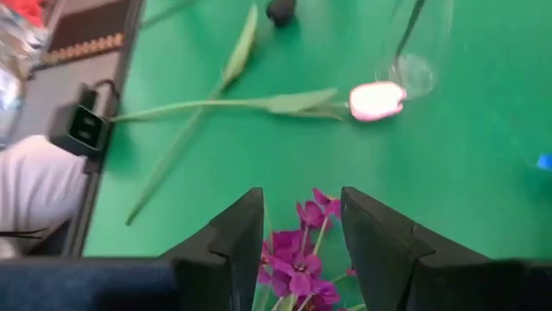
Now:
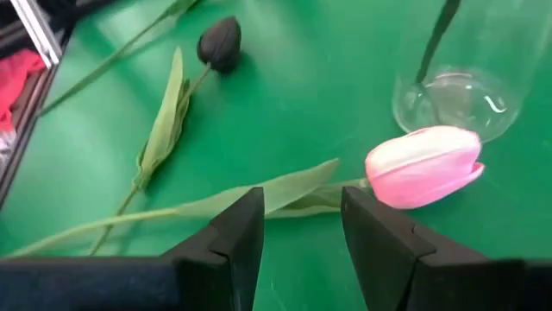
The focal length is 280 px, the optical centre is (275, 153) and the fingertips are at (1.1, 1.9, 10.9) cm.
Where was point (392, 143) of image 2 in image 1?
[365, 87]
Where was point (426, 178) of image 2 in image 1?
[376, 106]
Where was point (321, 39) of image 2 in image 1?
[348, 16]
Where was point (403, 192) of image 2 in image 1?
[365, 112]
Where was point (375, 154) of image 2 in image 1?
[355, 91]
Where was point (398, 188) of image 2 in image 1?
[363, 110]
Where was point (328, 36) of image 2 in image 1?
[352, 16]
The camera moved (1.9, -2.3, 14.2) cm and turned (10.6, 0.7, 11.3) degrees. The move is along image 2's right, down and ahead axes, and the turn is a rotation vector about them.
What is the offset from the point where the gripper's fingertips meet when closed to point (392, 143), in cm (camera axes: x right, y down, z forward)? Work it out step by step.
In image 1: (365, 87)
Lens distortion: small
Without the rotation = (365, 87) rotated by (-10.6, -0.7, -11.3) degrees = (349, 124)
Parallax in x = 349 − 392 = -43 px
Pixels from centre = 349 − 275 = 74 px
Depth = (focal length × move right − pixels from centre × move ahead) ÷ parallax = (280 × 1.9 − 74 × 14.2) ÷ (-43) = (532 − 1050.8) ÷ (-43) = -518.8 ÷ (-43) = 12.1 cm
Right of the camera = (x − centre x) × depth ÷ focal length = (392 − 275) × 12.1 ÷ 280 = 5.1 cm
Down from the camera = (y − centre y) × depth ÷ focal length = (143 − 153) × 12.1 ÷ 280 = -0.4 cm
Offset = (right, down, depth) − fingertips = (5.1, -0.4, 12.1) − (1.1, 1.9, 10.9) = (4.0, -2.3, 1.2) cm
Would the fingertips close on that exact spot? no
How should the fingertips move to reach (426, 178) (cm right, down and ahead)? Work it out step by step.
In image 1: (376, 106)
Lens distortion: small
Without the rotation = (376, 106) rotated by (-10.6, -0.7, -11.3) degrees = (364, 140)
Parallax in x = 364 − 426 = -62 px
Pixels from centre = 364 − 275 = 89 px
Depth = (focal length × move right − pixels from centre × move ahead) ÷ parallax = (280 × 1.9 − 89 × 14.2) ÷ (-62) = (532 − 1263.8) ÷ (-62) = -731.8 ÷ (-62) = 11.8 cm
Right of the camera = (x − centre x) × depth ÷ focal length = (426 − 275) × 11.8 ÷ 280 = 6.4 cm
Down from the camera = (y − centre y) × depth ÷ focal length = (178 − 153) × 11.8 ÷ 280 = 1.1 cm
Offset = (right, down, depth) − fingertips = (6.4, 1.1, 11.8) − (1.1, 1.9, 10.9) = (5.3, -0.8, 0.9) cm
Would the fingertips close on that exact spot? no
